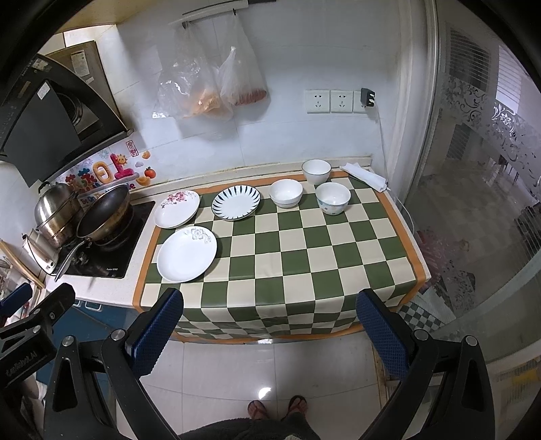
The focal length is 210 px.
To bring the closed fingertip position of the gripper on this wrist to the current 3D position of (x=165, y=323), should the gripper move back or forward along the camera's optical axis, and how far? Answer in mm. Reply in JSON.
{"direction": "back", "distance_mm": 41}

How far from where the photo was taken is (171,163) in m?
0.821

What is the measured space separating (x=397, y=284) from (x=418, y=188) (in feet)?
1.373

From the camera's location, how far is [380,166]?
80.0cm

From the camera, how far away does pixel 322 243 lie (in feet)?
1.969

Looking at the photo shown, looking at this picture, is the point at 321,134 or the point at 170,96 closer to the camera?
the point at 170,96

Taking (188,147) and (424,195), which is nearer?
(424,195)

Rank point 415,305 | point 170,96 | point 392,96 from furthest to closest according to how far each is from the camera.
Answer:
point 415,305 → point 392,96 → point 170,96

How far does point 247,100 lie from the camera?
1.913 ft

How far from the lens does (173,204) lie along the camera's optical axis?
0.822 meters

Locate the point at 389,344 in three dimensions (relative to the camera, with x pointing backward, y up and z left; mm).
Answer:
(-69, -49, -52)

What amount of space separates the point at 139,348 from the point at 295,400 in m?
1.223

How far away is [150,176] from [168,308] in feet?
3.152

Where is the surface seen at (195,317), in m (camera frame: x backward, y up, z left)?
(-0.555, -0.263, 0.214)

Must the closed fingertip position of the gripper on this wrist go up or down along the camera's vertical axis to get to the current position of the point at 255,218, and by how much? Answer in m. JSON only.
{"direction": "up", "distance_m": 0.072}

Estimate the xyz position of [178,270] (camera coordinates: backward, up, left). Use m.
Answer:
(-0.606, -0.130, 0.280)

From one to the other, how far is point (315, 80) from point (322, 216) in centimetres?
47.8

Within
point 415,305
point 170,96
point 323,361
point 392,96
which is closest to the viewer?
point 170,96

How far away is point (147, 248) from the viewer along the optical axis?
685 millimetres

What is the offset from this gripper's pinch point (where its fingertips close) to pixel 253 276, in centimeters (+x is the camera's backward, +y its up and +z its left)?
(-43.4, -9.2, 3.9)

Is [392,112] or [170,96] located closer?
[170,96]

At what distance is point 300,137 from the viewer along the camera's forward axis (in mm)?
753

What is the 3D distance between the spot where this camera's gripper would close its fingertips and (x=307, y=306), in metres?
0.417

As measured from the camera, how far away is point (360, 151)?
2.598 ft

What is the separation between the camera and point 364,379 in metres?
0.884

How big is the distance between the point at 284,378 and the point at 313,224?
92.7 centimetres

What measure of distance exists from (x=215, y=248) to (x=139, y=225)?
42.9 centimetres
